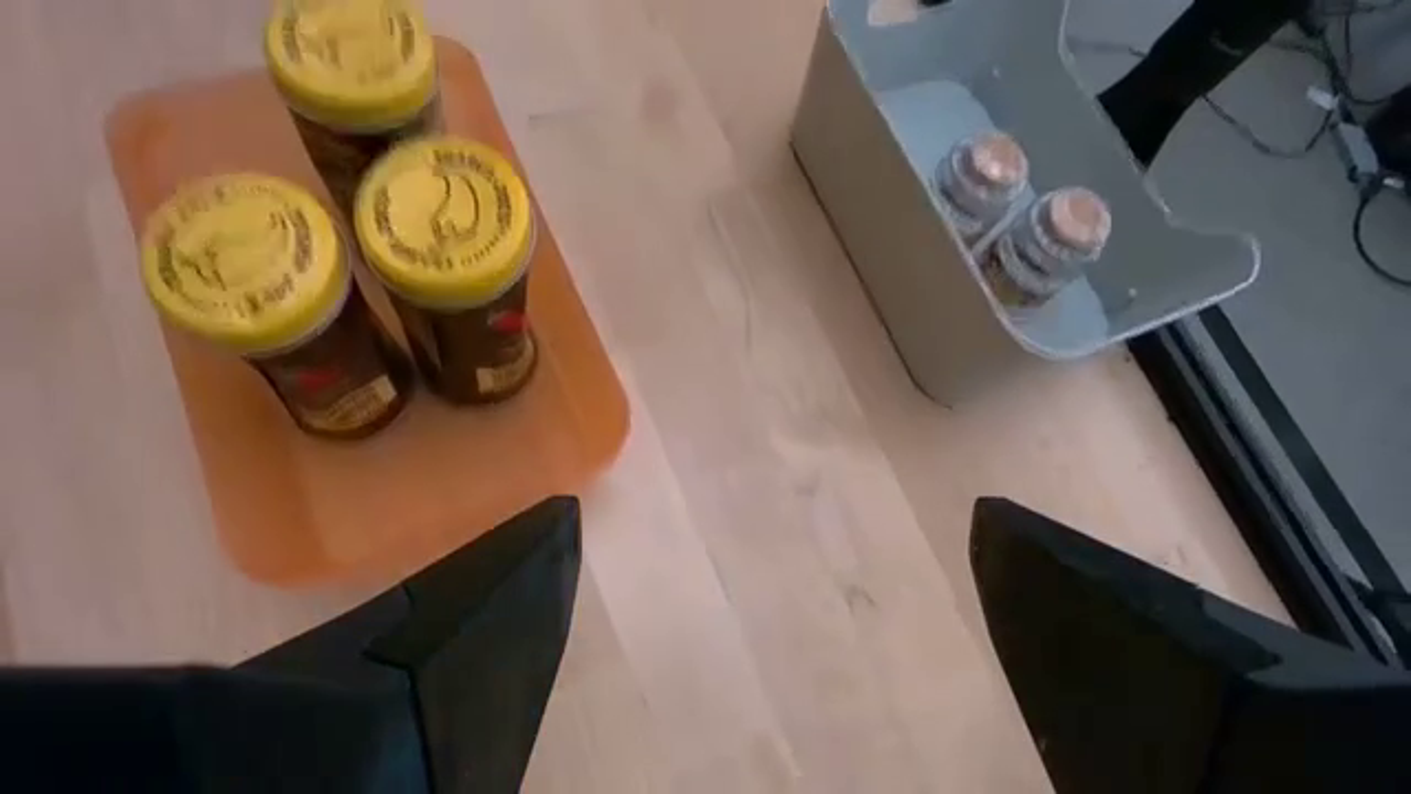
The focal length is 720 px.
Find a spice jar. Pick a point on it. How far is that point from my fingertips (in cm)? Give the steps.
Where the fingertips would meet: at (781, 523), depth: about 10.9 cm
Spice jar: at (248, 276), depth: about 18.6 cm
Forward = object depth - fingertip depth = 18.6 - 10.9 = 7.7 cm
Right of the fingertips: about -13.2 cm
Down from the fingertips: about -5.1 cm
Straight-line distance = sqrt(forward^2 + right^2 + down^2) = sqrt(7.7^2 + (-13.2)^2 + (-5.1)^2) = 16.1 cm
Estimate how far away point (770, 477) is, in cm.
31.3
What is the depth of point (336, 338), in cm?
20.9
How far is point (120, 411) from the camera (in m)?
0.270
